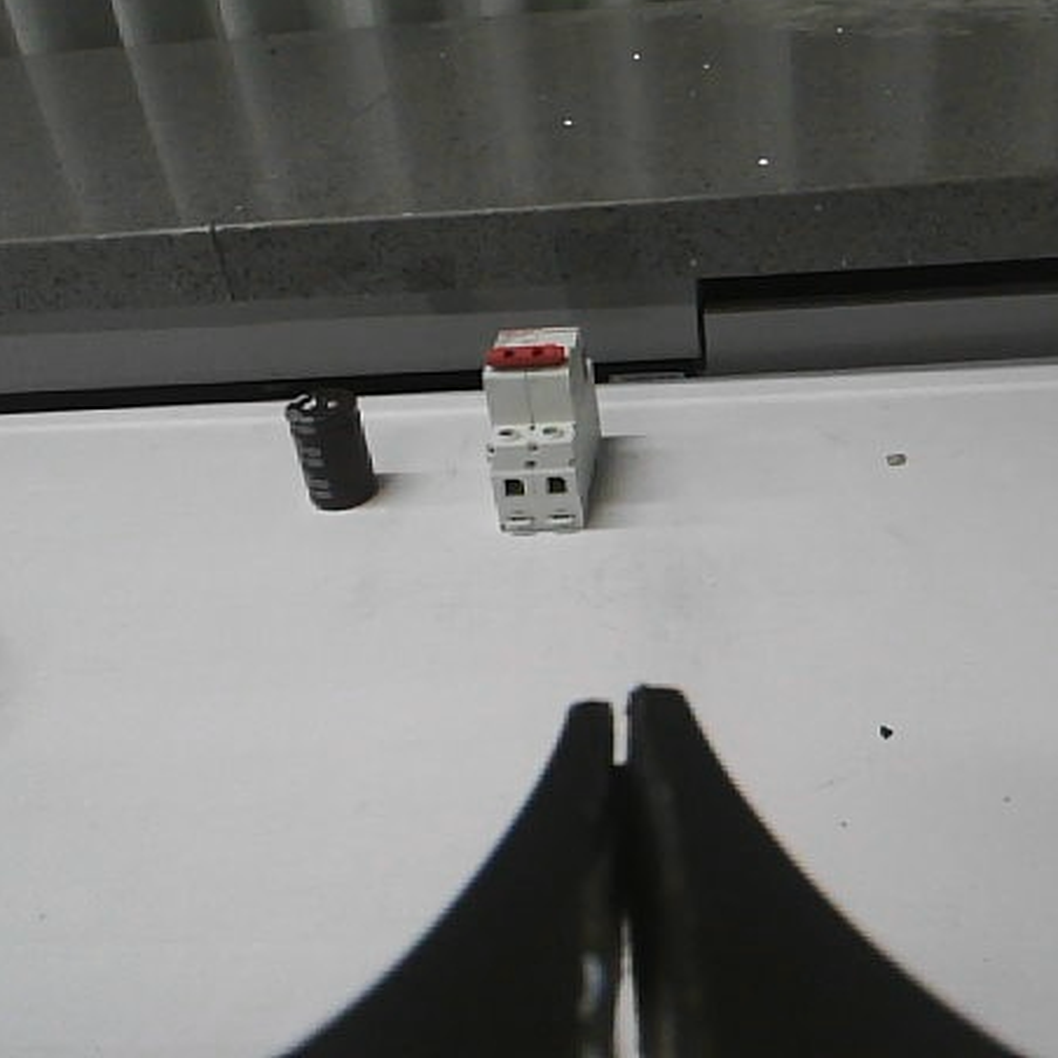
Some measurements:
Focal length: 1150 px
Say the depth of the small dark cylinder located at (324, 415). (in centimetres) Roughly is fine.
about 48 centimetres

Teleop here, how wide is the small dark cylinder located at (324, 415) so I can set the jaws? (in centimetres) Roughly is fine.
about 3 centimetres

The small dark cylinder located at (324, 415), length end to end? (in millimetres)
about 51 millimetres

